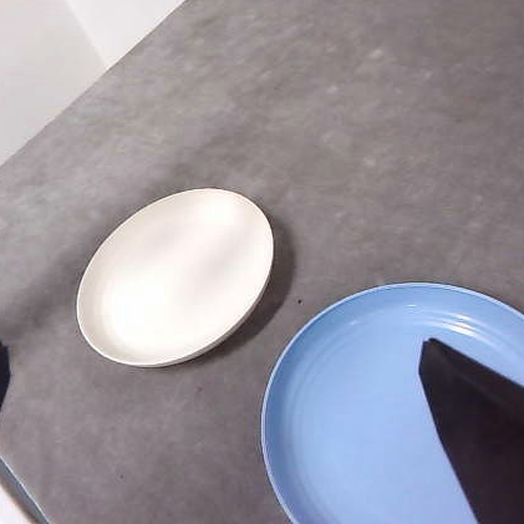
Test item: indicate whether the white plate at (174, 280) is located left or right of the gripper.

left

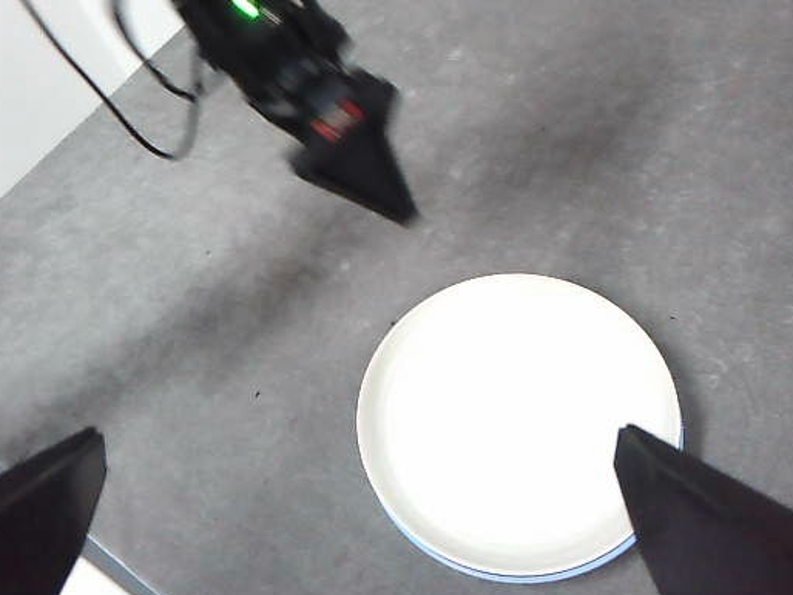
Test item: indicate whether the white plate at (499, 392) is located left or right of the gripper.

right

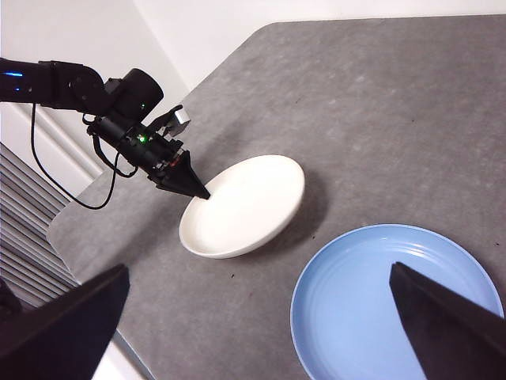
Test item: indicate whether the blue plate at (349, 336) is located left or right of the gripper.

right

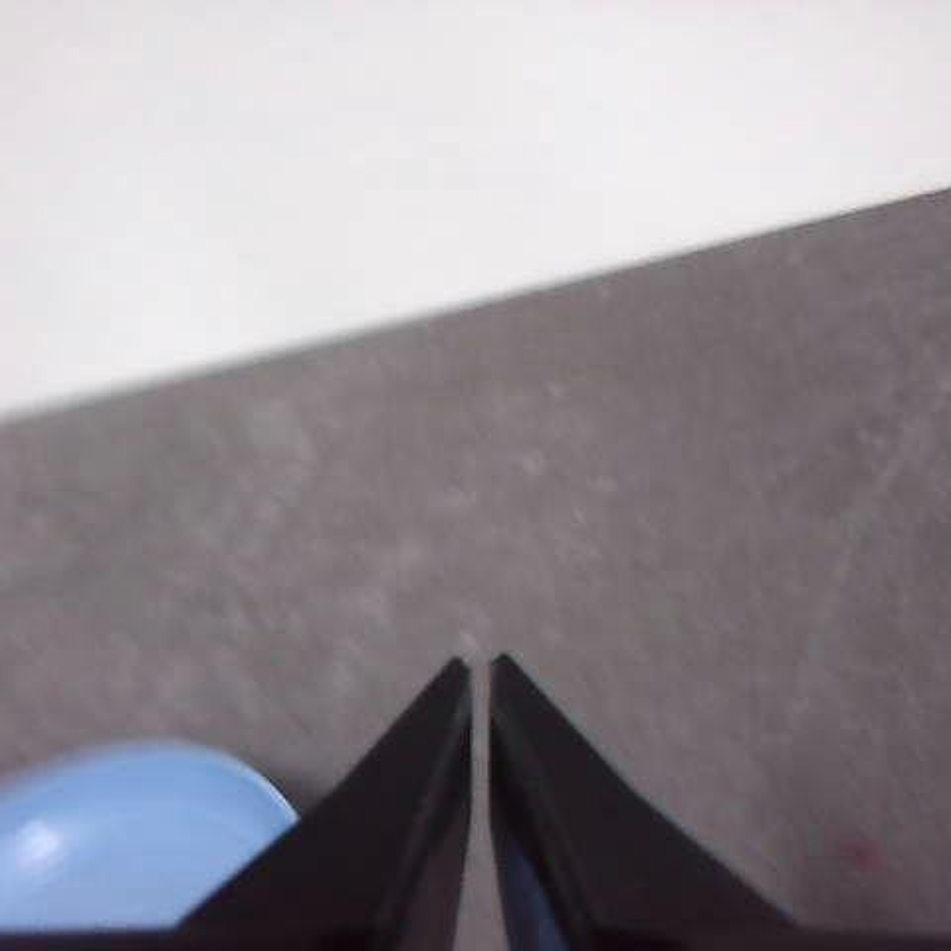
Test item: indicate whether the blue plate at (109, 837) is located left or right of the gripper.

left

